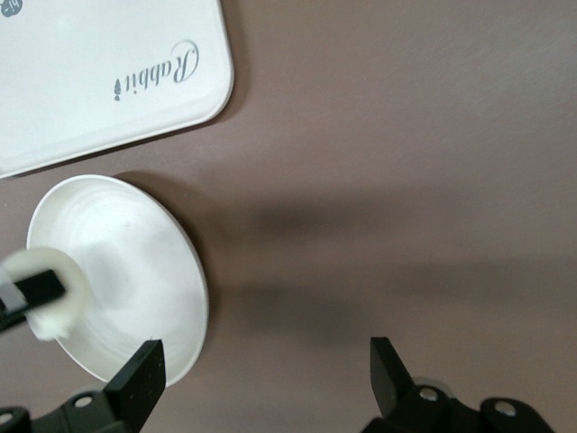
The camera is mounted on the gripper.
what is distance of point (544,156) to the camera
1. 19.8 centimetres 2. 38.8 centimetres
1. 19.8 centimetres
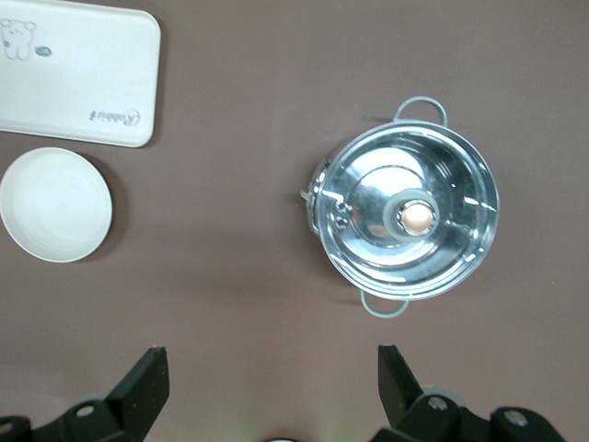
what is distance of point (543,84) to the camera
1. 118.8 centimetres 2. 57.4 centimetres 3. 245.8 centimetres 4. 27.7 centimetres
2. 57.4 centimetres
